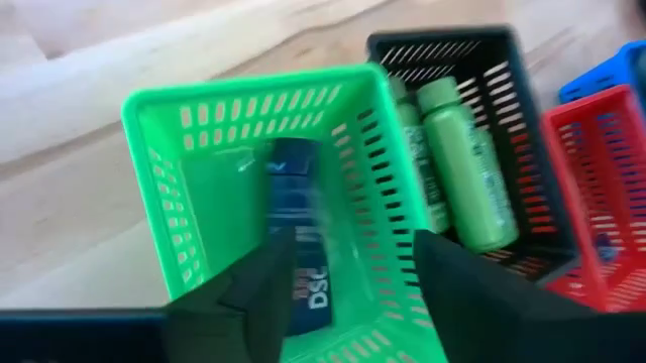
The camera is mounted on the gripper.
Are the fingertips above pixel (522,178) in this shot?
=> no
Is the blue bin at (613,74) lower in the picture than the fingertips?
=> no
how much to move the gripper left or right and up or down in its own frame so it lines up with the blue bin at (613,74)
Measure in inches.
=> 9 to the right and 2 up
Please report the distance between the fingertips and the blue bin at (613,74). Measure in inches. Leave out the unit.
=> 13
